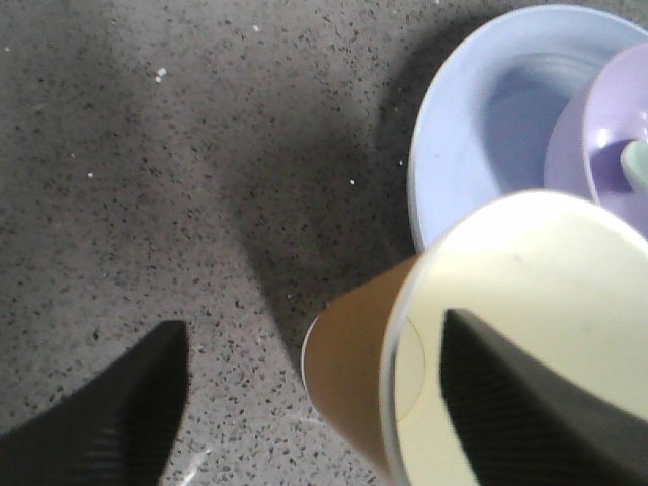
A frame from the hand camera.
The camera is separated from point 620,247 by thirteen centimetres.
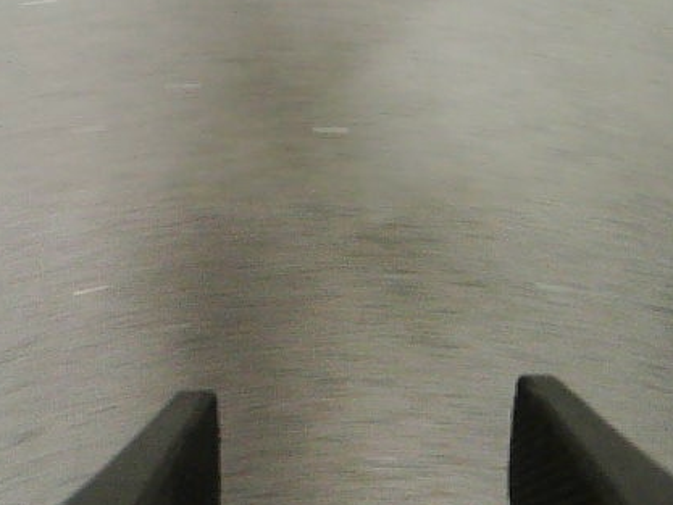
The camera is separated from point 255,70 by forty-one centimetres.
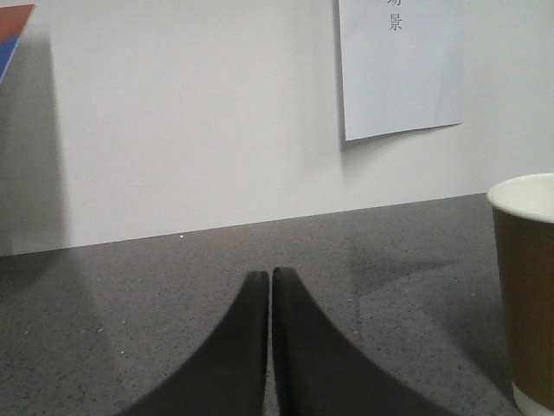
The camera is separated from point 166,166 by sixty-three centimetres.
